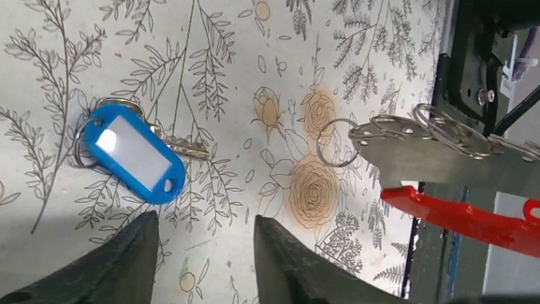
How far must the jaws travel forward to reach the level of the red strap at (515, 234) in meters? Digits only.
Answer:
0.013
Is the blue-tagged key inside 0.09 meters of the manipulator's finger tips? True or false?
Answer:
True
Relative to where the hand is now, is the red strap at (515, 234) left or right?
Answer:
right
